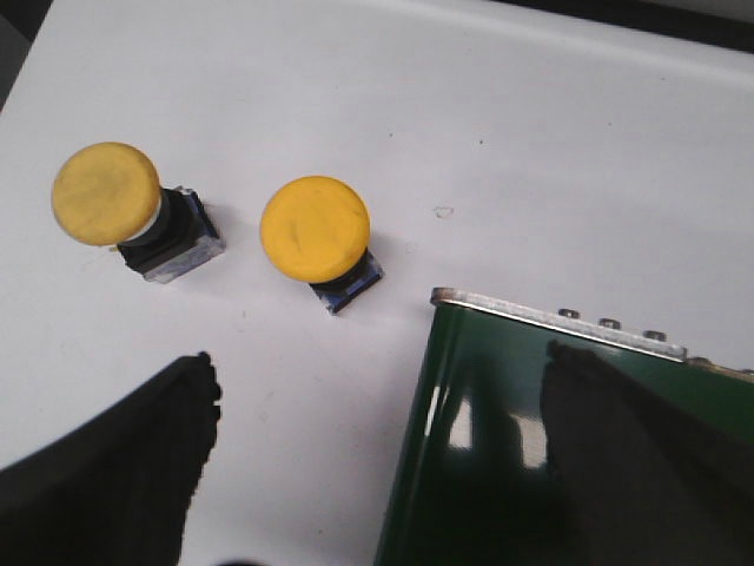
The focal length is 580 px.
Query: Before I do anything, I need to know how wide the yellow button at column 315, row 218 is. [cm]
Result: About 3.7 cm across.
